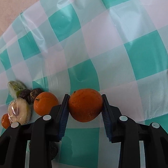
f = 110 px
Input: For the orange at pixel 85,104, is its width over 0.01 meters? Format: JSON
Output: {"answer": true}
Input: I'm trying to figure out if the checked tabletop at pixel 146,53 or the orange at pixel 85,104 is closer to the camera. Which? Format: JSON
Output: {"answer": "orange"}
